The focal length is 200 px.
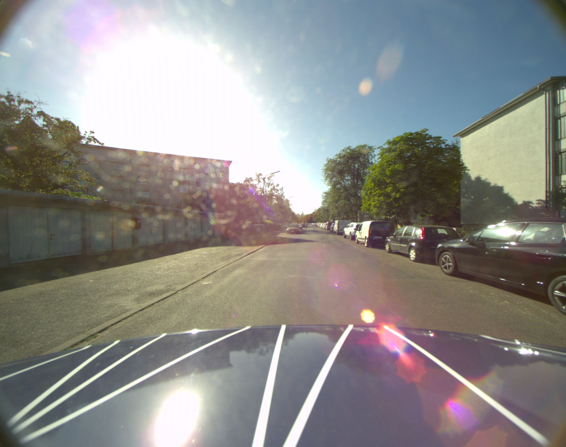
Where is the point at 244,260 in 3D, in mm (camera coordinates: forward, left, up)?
(9427, 1893, -1667)

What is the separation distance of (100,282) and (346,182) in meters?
56.4

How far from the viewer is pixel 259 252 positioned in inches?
492

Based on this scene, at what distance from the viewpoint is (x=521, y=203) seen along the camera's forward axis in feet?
57.5

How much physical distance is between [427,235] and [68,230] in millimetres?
15758

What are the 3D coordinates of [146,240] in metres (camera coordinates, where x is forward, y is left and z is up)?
(14.02, 9.71, -1.05)

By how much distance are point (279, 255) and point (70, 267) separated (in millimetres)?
8724

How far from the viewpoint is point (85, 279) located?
6.33 m

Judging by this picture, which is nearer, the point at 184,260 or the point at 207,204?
the point at 184,260

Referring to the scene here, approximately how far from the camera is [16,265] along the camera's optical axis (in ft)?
25.3

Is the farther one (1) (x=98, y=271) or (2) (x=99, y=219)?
(2) (x=99, y=219)

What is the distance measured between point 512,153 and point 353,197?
2854 cm

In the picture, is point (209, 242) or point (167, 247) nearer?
point (167, 247)

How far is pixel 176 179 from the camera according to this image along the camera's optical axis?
138 ft

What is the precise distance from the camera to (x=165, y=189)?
4125 centimetres

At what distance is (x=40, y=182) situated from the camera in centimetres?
1401

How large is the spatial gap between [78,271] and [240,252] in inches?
276

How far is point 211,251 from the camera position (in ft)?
41.2

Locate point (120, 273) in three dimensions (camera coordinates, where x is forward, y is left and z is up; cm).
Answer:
(699, 576, -168)

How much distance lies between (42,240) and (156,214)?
21.5ft

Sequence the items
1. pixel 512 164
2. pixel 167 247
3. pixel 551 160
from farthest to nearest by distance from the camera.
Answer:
pixel 512 164 > pixel 551 160 > pixel 167 247

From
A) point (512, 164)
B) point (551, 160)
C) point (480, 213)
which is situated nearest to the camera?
point (551, 160)

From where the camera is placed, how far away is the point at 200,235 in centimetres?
2100
